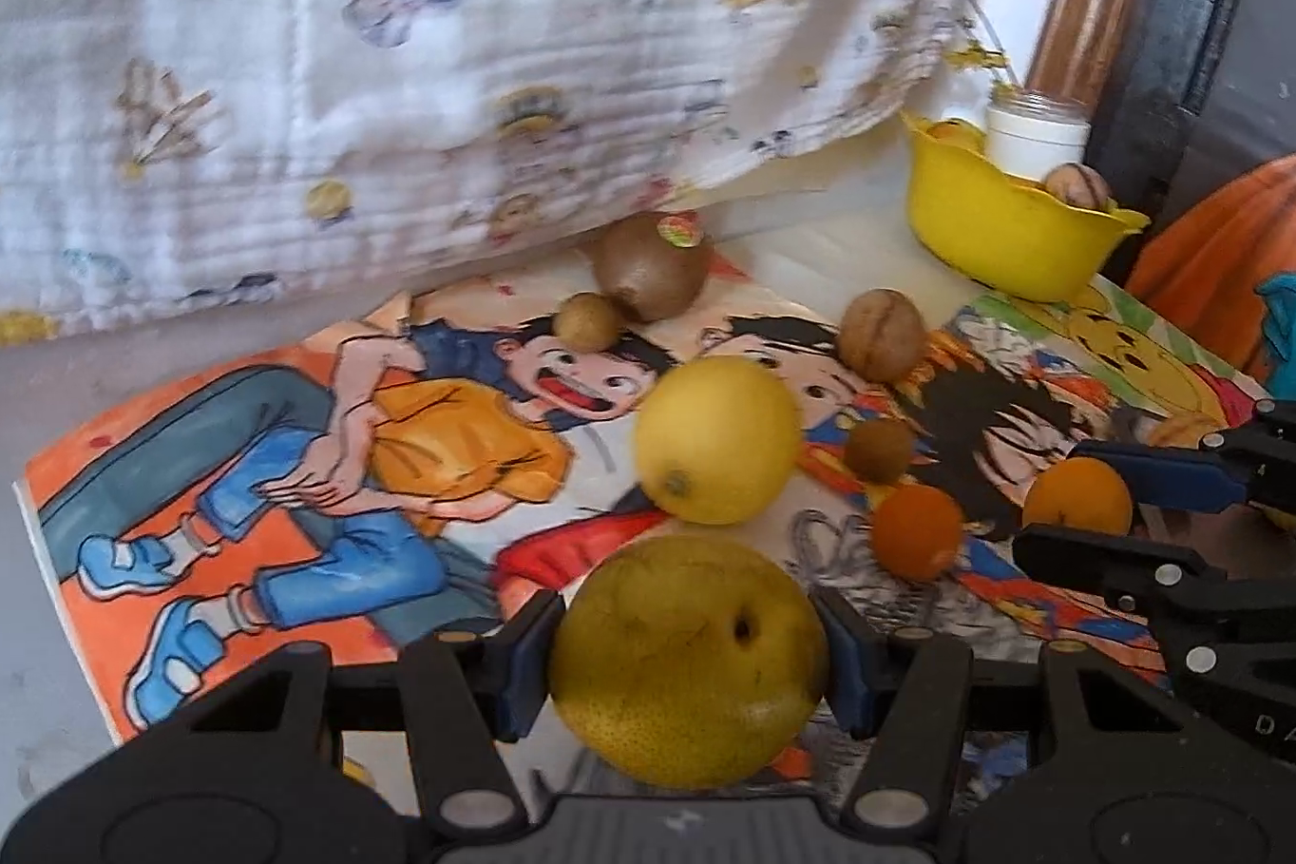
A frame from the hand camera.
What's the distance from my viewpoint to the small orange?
174 millimeters
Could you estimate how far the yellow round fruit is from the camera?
211 millimeters
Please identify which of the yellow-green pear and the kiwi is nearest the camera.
the yellow-green pear
